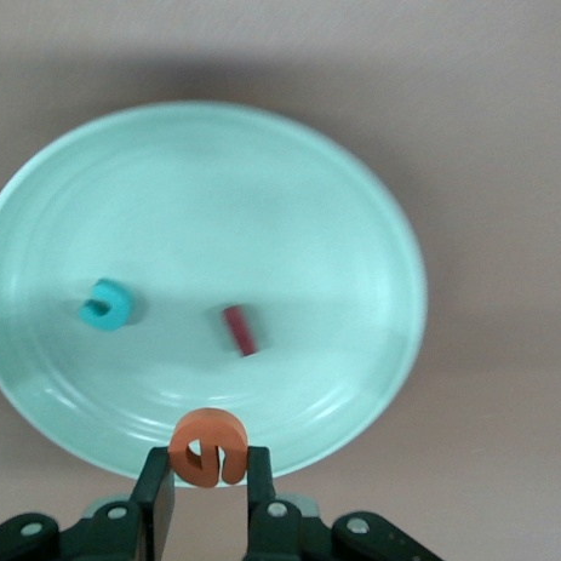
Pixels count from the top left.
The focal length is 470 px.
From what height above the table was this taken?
20.0 centimetres.
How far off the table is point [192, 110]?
2.4 centimetres.
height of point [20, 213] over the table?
1.8 centimetres.
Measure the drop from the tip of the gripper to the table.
8.6 centimetres.
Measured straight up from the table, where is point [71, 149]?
2.2 centimetres.
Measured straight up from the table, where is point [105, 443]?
2.0 centimetres.
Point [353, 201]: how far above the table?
1.6 centimetres.
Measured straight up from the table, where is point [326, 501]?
0.0 centimetres.
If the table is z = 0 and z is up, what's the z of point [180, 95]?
0.0 centimetres.
